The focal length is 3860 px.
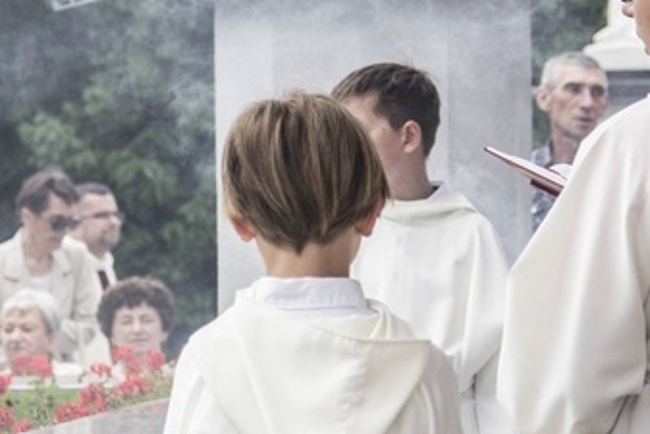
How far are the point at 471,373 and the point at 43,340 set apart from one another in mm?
7847

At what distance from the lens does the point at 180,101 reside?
41.6 m

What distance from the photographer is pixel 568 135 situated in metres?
14.3

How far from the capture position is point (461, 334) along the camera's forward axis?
27.2ft

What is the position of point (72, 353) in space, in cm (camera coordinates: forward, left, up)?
(1666, 109, -59)

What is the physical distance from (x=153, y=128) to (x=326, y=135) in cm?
3489

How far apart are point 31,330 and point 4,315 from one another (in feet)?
1.28

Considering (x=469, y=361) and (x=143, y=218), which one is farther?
(x=143, y=218)

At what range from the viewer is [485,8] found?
12904mm

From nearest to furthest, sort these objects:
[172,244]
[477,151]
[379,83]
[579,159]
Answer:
[579,159], [379,83], [477,151], [172,244]

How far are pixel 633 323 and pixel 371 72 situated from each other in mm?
3377

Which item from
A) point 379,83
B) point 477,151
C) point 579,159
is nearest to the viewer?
point 579,159

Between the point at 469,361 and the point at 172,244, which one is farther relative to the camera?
the point at 172,244

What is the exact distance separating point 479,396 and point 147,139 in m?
31.6

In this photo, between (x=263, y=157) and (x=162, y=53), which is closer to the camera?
(x=263, y=157)

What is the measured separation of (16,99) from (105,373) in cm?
2932

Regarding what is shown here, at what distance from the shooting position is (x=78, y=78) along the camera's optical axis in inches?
1618

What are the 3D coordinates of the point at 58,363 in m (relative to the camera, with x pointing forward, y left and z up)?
(14.83, 1.02, -0.56)

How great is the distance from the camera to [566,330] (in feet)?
16.1

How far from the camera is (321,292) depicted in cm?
510

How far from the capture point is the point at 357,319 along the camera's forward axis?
5085 millimetres

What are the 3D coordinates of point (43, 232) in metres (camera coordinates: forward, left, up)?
(17.02, 1.24, -0.07)

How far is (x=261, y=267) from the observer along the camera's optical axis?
12529 mm
